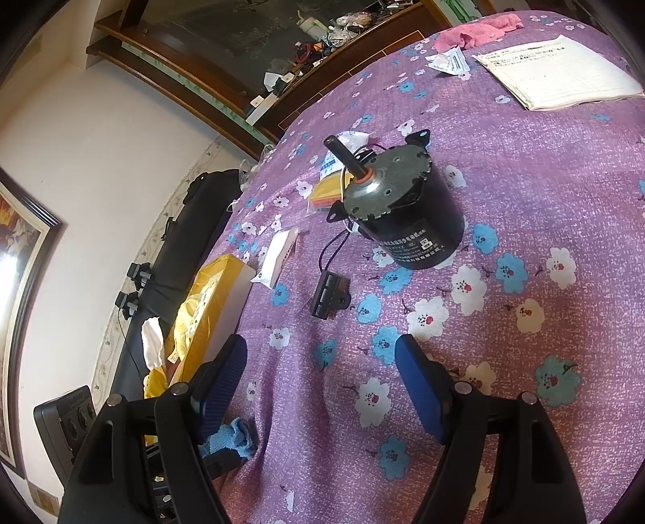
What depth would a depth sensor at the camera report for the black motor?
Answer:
111 millimetres
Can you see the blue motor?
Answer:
no
